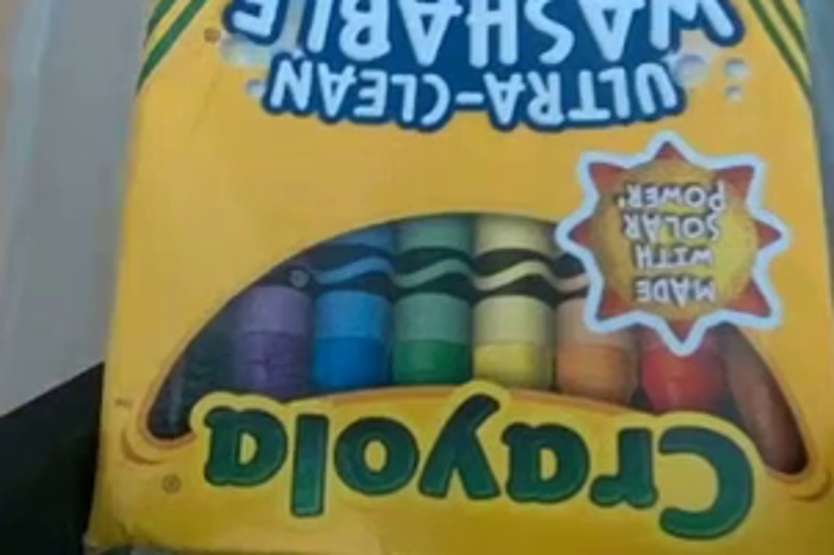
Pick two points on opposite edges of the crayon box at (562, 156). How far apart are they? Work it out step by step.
Real size ~ 6.7 cm
Opposite edges: (134, 144), (819, 164)
Size in the image = sqrt((819 - 134)**2 + (164 - 144)**2) = 685 px
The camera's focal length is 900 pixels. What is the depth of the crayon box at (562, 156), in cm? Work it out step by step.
Distance from the camera = focal length * real size / size in the image = 900 * 6.7 / 685 = 8.8 cm
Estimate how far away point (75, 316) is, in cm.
15.5
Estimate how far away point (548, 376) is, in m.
0.081
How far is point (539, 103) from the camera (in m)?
0.089
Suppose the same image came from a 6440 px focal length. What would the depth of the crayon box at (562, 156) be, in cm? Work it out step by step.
Distance from the camera = focal length * real size / size in the image = 6440 * 6.7 / 685 = 63.0 cm
